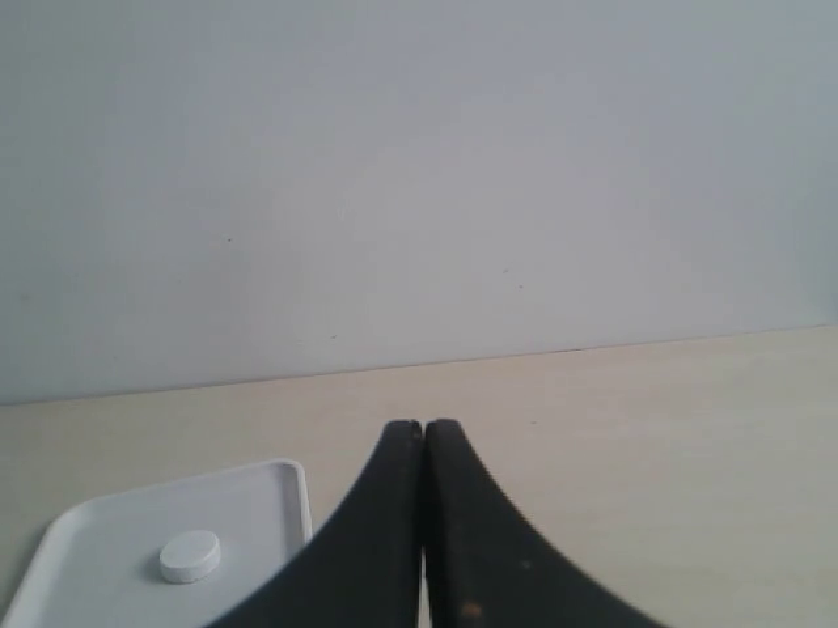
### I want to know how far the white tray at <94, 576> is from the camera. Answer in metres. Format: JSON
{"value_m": 0.454}

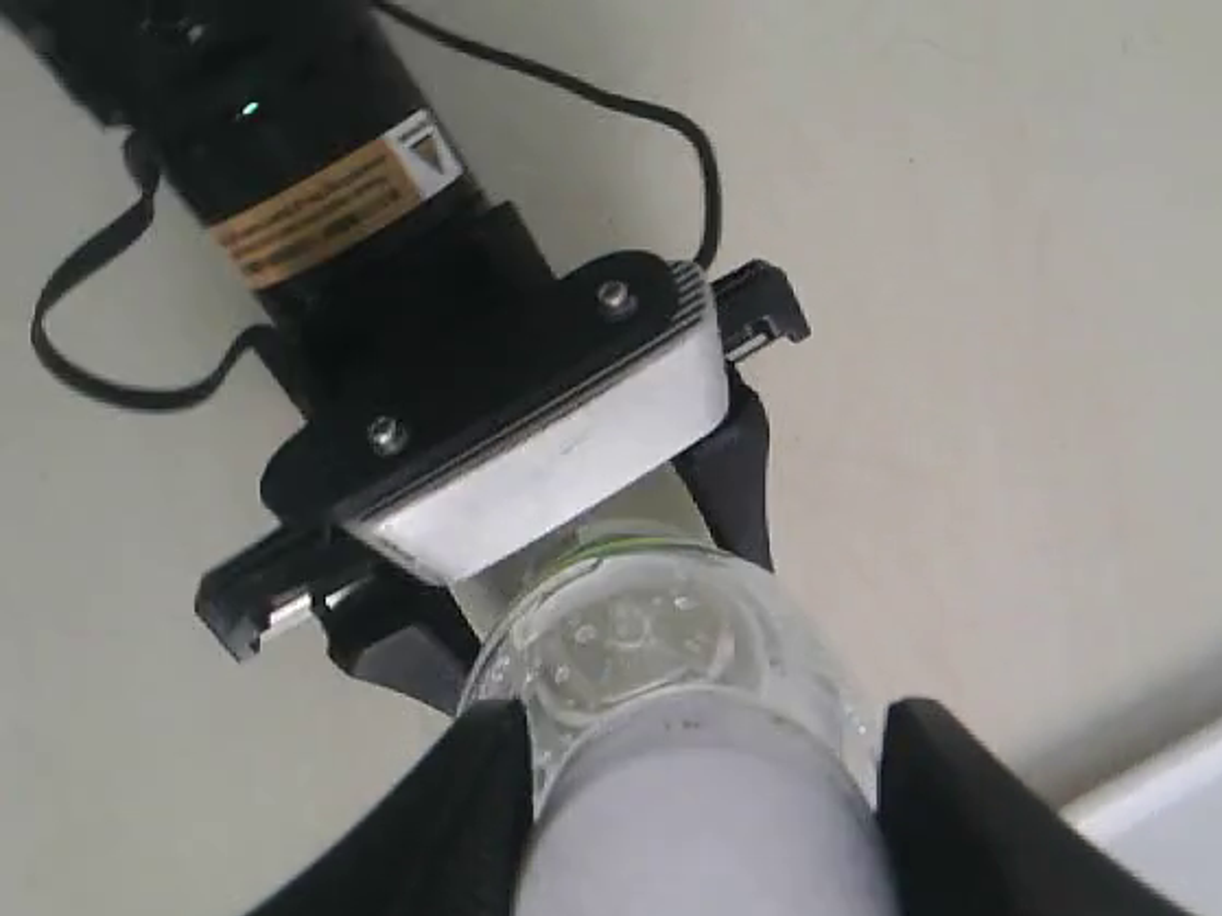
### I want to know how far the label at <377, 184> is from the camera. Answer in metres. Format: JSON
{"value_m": 0.226}

